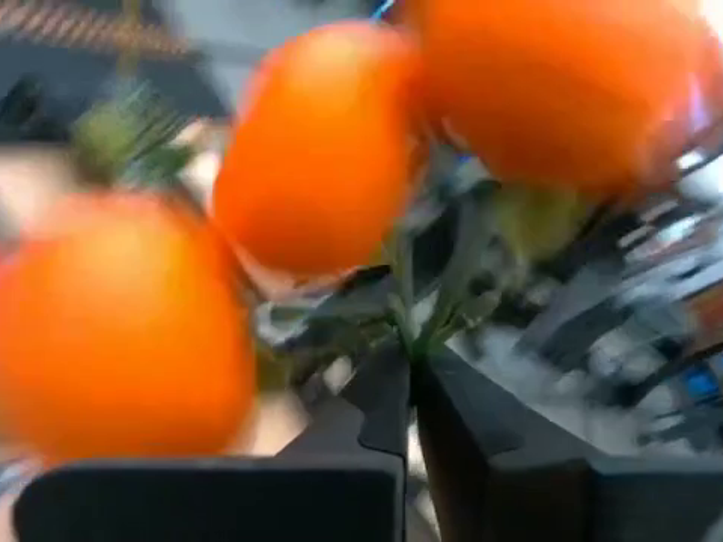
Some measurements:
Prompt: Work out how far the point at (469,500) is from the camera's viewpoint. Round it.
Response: approx. 6 cm

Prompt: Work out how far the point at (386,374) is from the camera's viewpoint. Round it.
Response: approx. 8 cm

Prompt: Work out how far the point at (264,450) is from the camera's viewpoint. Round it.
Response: approx. 54 cm

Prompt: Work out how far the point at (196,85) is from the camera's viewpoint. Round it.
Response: approx. 227 cm

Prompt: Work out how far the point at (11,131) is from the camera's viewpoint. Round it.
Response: approx. 50 cm

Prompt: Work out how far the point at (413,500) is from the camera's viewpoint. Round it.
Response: approx. 63 cm

